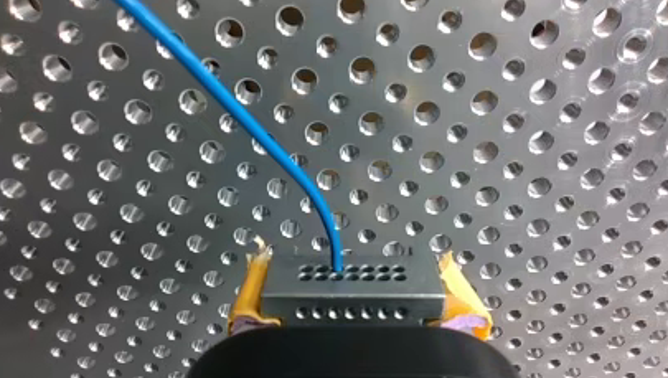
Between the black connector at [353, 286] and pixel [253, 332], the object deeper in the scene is the black connector at [353, 286].
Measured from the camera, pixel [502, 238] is two hundred nine millimetres away.
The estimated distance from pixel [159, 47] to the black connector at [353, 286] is one hundred nine millimetres.
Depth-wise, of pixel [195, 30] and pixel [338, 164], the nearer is pixel [195, 30].
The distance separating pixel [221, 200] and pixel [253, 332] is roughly one hundred twenty millimetres.
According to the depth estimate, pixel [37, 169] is one hundred ninety-one millimetres from the camera.
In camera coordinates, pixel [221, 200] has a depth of one hundred ninety-nine millimetres.
